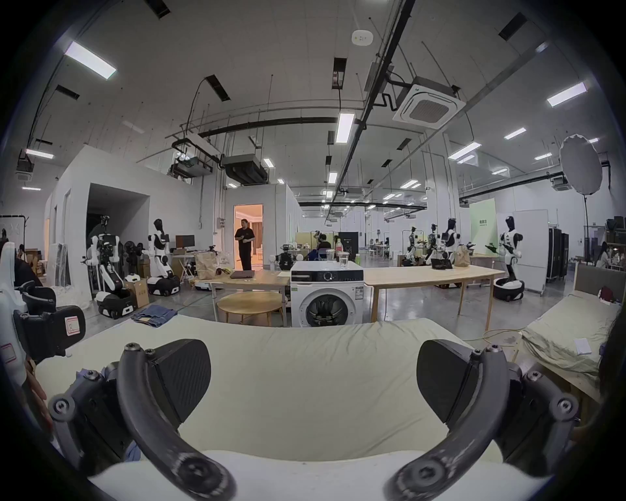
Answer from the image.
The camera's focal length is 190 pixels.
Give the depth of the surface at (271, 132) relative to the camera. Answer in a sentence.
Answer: It's 597 centimetres away.
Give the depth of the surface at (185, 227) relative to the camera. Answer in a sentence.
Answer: It's 496 centimetres away.
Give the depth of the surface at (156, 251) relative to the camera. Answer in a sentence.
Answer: It's 285 centimetres away.
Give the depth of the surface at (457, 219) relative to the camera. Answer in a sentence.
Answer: It's 518 centimetres away.
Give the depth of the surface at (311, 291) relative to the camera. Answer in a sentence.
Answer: It's 142 centimetres away.
